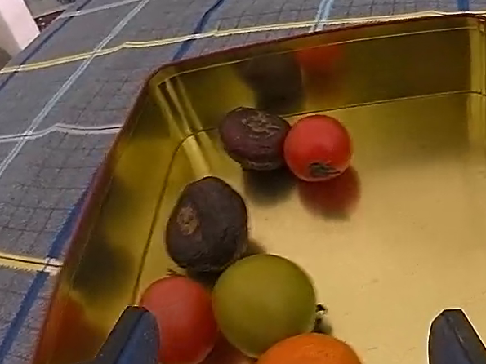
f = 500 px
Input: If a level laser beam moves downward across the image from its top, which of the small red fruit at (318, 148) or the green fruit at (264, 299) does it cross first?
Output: The small red fruit
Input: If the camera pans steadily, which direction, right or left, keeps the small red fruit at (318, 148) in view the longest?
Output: Right
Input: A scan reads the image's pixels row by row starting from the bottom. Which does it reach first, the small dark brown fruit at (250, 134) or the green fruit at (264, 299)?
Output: The green fruit
